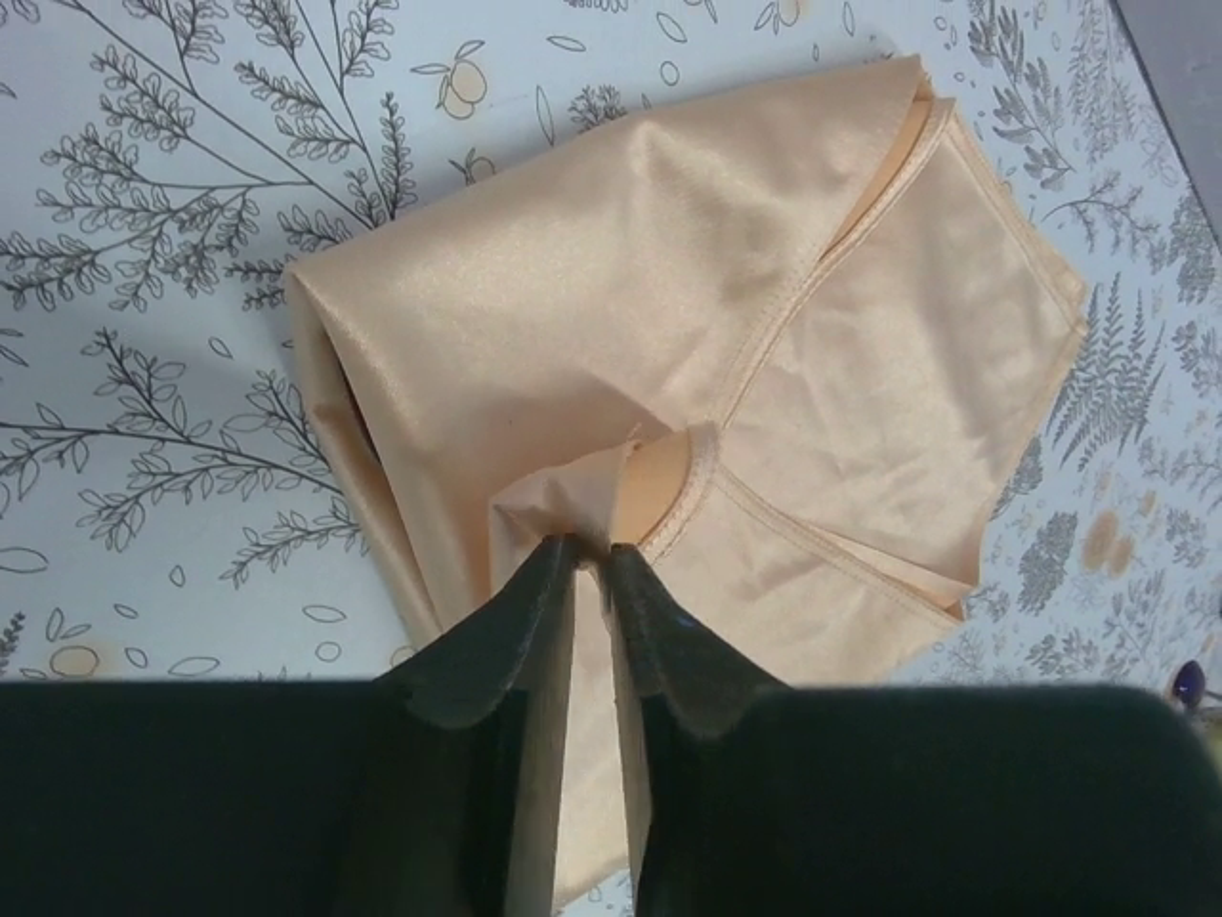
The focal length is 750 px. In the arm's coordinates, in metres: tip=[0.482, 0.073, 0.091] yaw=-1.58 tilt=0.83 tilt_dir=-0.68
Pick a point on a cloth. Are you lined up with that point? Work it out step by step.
Cloth: at (808, 295)
Going straight down, the gripper lands at: (492, 500)
Offset right in the image ~ 0.127 m
Offset up in the image ~ 0.046 m
Image right, in the arm's axes = (cos(yaw), sin(yaw)) = (cos(-1.58), sin(-1.58)) = (-0.009, -1.000)
Image up, in the arm's axes = (-sin(yaw), cos(yaw)) = (1.000, -0.009)
Move = offset right * image right + offset up * image up = 0.127 * (-0.009, -1.000) + 0.046 * (1.000, -0.009) = (0.045, -0.127) m
Goal = tip + move = (0.482, 0.073) + (0.045, -0.127) = (0.527, -0.054) m
Distance to move = sqrt(0.045**2 + (-0.127)**2) = 0.135 m
Lined up (within 0.02 m)? 0.135 >= 0.02, so no
